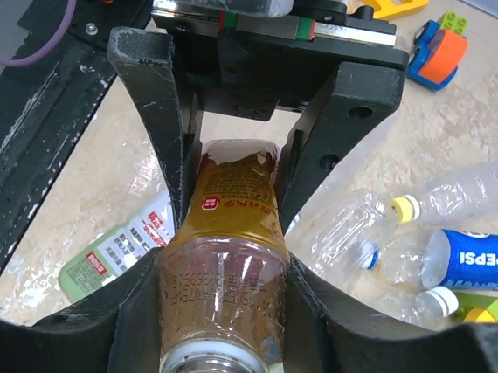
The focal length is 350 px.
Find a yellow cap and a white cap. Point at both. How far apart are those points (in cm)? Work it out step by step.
Yellow cap: pixel (405, 205), depth ≈ 37.3 cm
White cap: pixel (442, 294), depth ≈ 36.0 cm
Difference in the image plane ≈ 10.0 cm
Depth difference = 37.3 - 36.0 = 1.3 cm
Total distance = sqrt(difference in the image plane^2 + depth difference^2) = sqrt(10.0^2 + 1.3^2) = 10.1 cm
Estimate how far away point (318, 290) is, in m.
0.094
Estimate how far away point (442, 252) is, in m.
0.369
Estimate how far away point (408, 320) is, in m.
0.350
